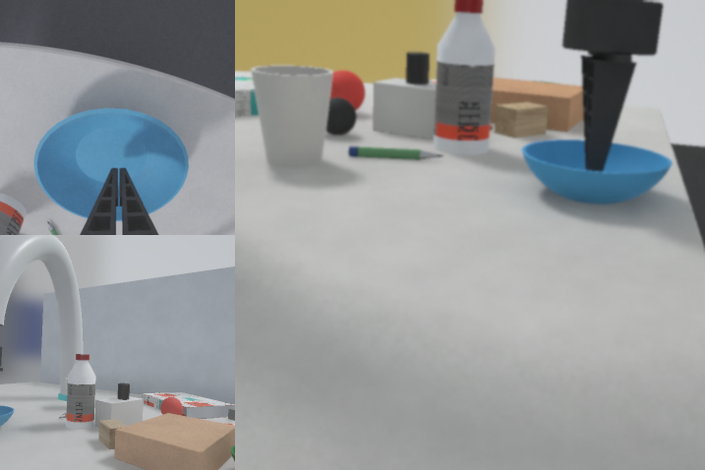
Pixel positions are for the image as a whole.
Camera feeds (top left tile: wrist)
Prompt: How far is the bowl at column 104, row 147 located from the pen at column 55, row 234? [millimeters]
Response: 210 millimeters

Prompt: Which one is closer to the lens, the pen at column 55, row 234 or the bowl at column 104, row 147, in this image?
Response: the bowl

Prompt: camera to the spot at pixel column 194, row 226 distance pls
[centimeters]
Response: 24.6 centimeters

